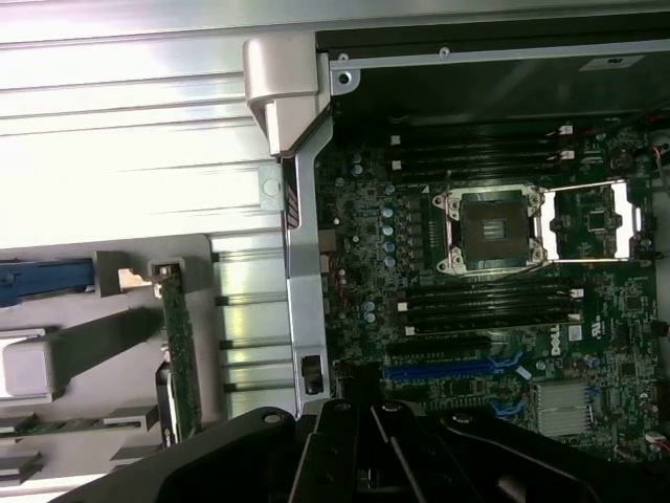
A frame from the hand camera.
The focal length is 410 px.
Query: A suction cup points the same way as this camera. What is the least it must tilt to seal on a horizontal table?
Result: Approximately 1°
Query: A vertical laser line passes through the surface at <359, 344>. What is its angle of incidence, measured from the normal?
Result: Approximately 0°
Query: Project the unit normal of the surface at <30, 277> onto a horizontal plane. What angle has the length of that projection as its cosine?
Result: Approximately 1°
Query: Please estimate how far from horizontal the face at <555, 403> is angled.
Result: Approximately 1°
